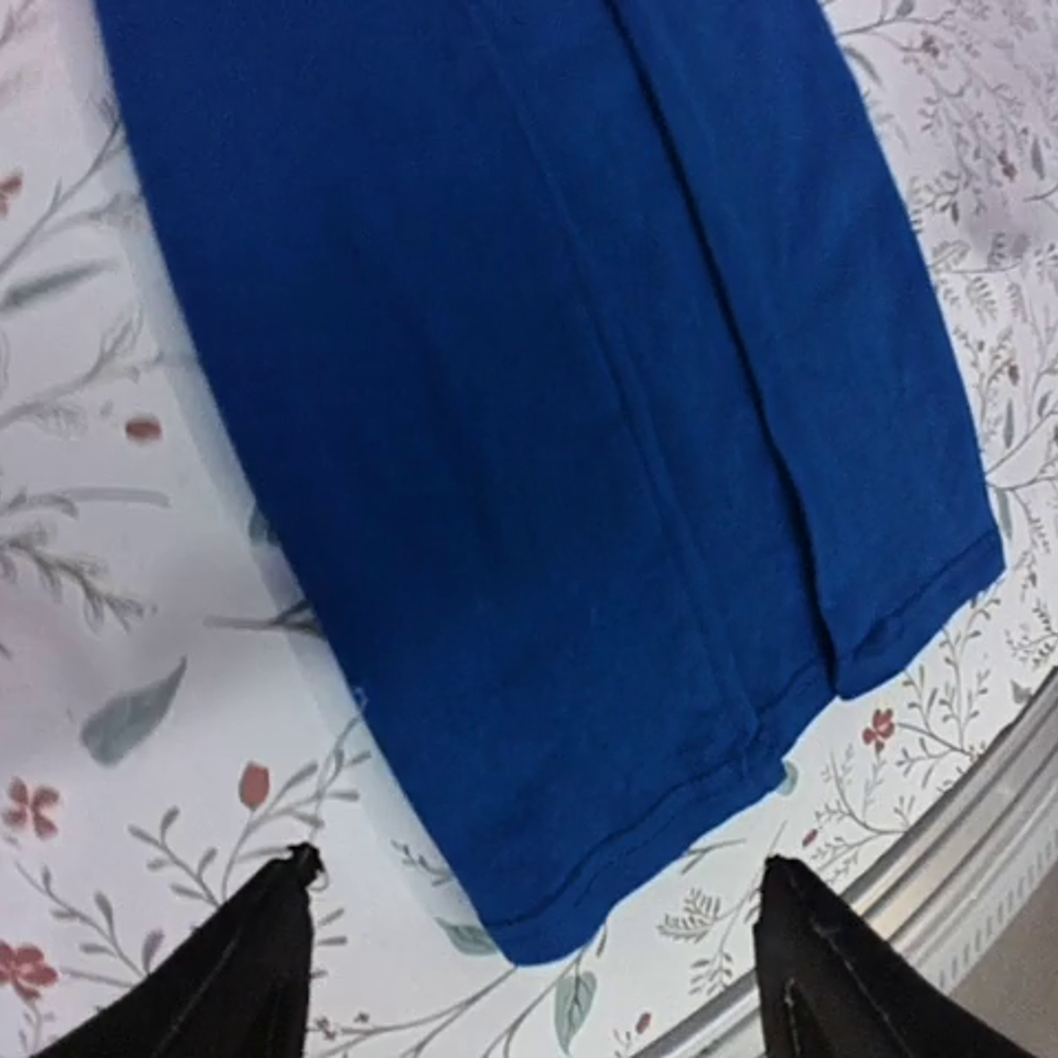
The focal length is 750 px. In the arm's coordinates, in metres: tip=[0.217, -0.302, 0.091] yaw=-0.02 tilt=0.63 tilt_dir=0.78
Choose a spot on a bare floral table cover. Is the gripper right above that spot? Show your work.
Bare floral table cover: pixel (93, 710)
Going straight down, the gripper lands at: (371, 738)
Error right in the picture ≈ -0.064 m
Error up in the picture ≈ 0.010 m
Picture right, in the arm's axes = (cos(yaw), sin(yaw)) = (cos(-0.02), sin(-0.02)) = (1.000, -0.020)
Picture up, in the arm's axes = (-sin(yaw), cos(yaw)) = (0.020, 1.000)
Move = error right · picture right + error up · picture up = -0.064 · (1.000, -0.020) + 0.010 · (0.020, 1.000) = (-0.064, 0.011) m
Target = tip + move = (0.217, -0.302) + (-0.064, 0.011) = (0.153, -0.291) m
Length of the move = √((-0.064)² + 0.011²) = 0.065 m
Lined up (within 0.02 m)? 0.065 ≥ 0.02, so no
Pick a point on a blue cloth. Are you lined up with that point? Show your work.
Blue cloth: pixel (554, 292)
Going straight down, the gripper lands at: (371, 738)
Error right in the picture ≈ 0.047 m
Error up in the picture ≈ 0.109 m
Picture right, in the arm's axes = (cos(yaw), sin(yaw)) = (cos(-0.02), sin(-0.02)) = (1.000, -0.020)
Picture up, in the arm's axes = (-sin(yaw), cos(yaw)) = (0.020, 1.000)
Move = error right · picture right + error up · picture up = 0.047 · (1.000, -0.020) + 0.109 · (0.020, 1.000) = (0.049, 0.108) m
Target = tip + move = (0.217, -0.302) + (0.049, 0.108) = (0.266, -0.194) m
Length of the move = √(0.049² + 0.108²) = 0.119 m
Lined up (within 0.02 m)? 0.119 ≥ 0.02, so no
